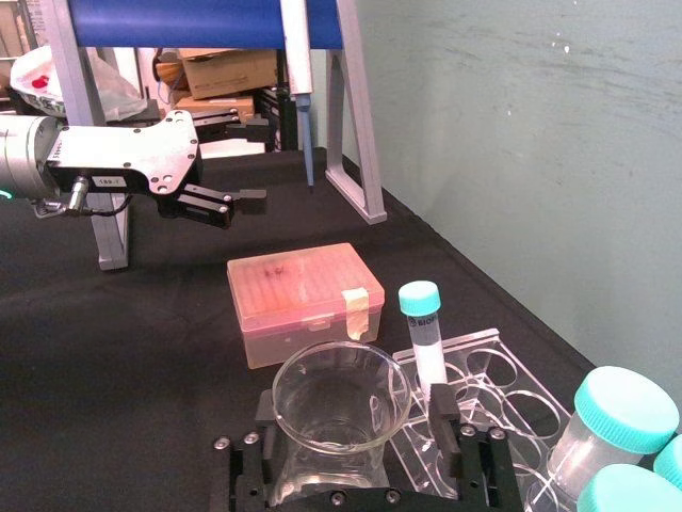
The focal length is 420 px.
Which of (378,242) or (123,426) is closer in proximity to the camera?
(123,426)

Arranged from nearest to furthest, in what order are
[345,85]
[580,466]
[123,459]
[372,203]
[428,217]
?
[580,466]
[123,459]
[345,85]
[372,203]
[428,217]

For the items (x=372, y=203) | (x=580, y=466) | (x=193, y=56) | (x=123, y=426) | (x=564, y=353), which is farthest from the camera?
(x=193, y=56)

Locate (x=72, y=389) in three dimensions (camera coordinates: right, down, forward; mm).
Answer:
(-199, 99, 310)

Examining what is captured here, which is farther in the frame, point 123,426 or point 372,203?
point 372,203

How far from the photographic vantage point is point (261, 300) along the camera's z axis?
12.84 inches

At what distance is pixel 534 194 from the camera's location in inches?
27.61

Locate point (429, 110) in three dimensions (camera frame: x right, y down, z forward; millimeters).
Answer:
(199, -322, 919)

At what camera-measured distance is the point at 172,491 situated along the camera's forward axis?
0.822 feet

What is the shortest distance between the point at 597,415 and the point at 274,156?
0.645 meters

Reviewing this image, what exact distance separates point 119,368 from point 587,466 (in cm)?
31.7

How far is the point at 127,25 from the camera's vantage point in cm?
38.1

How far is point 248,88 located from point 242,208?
164.6cm

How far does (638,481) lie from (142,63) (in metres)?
2.548

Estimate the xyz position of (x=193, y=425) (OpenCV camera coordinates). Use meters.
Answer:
(-0.101, 0.116, 0.289)

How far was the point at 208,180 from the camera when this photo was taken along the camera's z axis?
0.628 metres

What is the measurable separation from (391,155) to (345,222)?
623mm

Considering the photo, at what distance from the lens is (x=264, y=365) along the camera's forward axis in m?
0.334

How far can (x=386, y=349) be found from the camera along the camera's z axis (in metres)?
0.359

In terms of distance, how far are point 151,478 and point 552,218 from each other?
655 millimetres

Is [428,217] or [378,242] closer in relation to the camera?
[378,242]

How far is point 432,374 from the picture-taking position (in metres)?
0.234

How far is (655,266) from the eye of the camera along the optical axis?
54.3 cm
